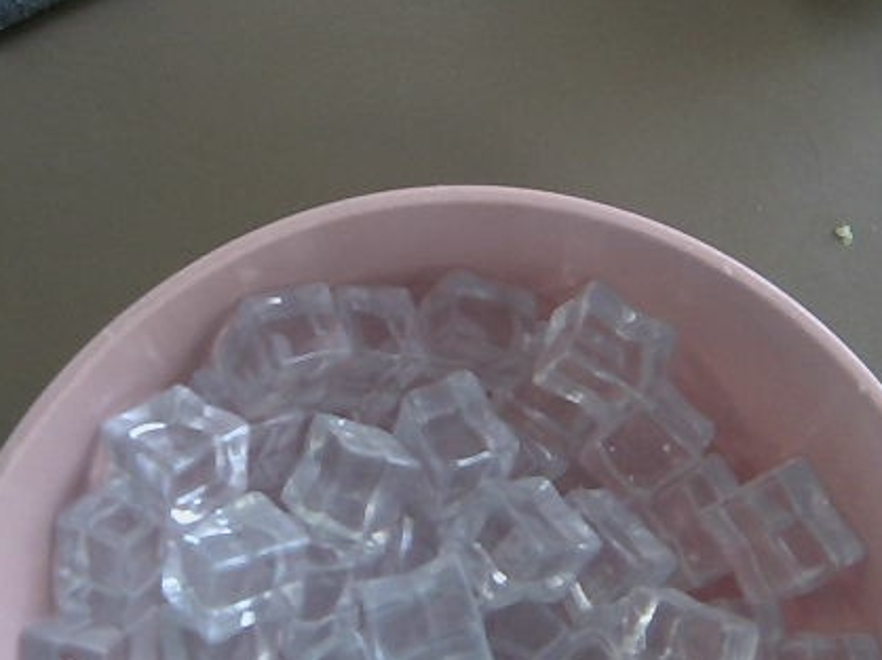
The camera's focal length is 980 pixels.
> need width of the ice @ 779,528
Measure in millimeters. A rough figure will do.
about 27 mm
